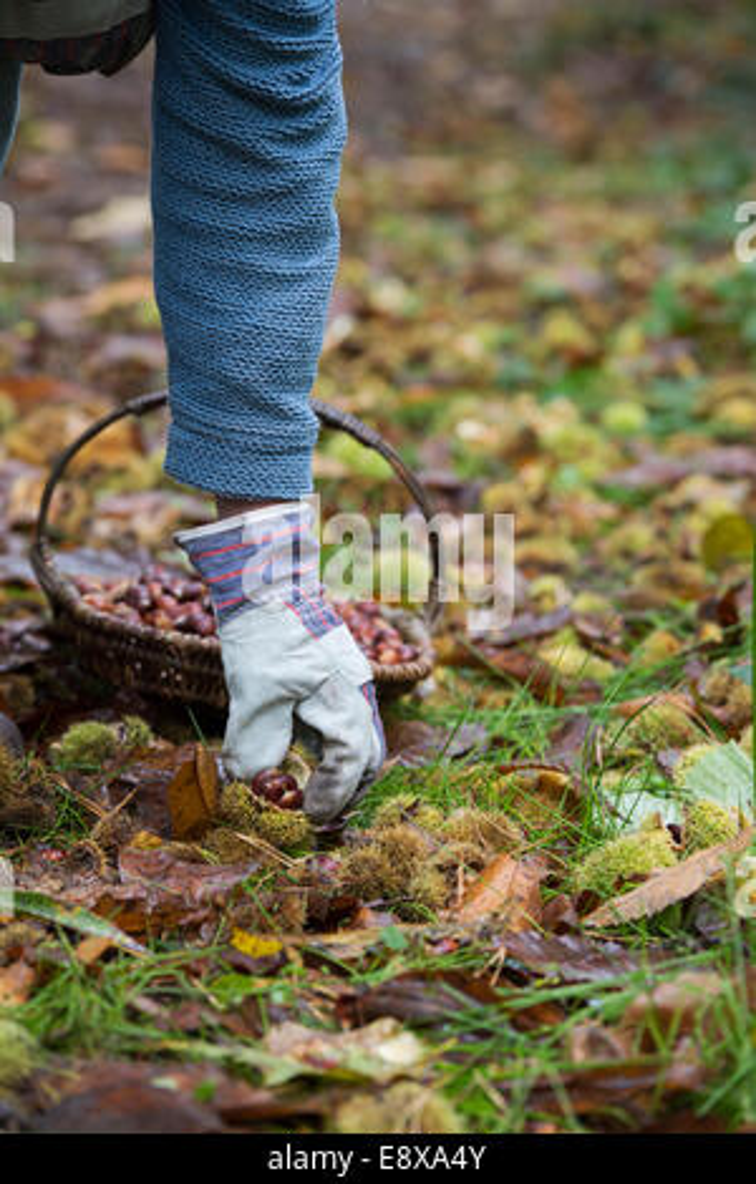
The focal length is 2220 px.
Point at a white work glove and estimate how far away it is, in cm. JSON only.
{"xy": [288, 656], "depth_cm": 151.5}
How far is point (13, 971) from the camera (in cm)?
135.8
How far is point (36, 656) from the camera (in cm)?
190.0
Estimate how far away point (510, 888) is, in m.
1.480
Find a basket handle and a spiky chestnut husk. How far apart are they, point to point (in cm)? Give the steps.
Basket handle: at (326, 421), depth ~ 181.7 cm
Spiky chestnut husk: at (396, 1112), depth ~ 126.3 cm
Gap in the image plane ~ 43.9 cm
Depth gap = 181.7 - 126.3 = 55.4 cm
Straight-line distance = sqrt(gap in the image plane**2 + depth gap**2) = sqrt(43.9**2 + 55.4**2) = 70.7 cm
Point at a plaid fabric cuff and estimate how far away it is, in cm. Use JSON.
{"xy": [263, 565], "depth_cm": 152.7}
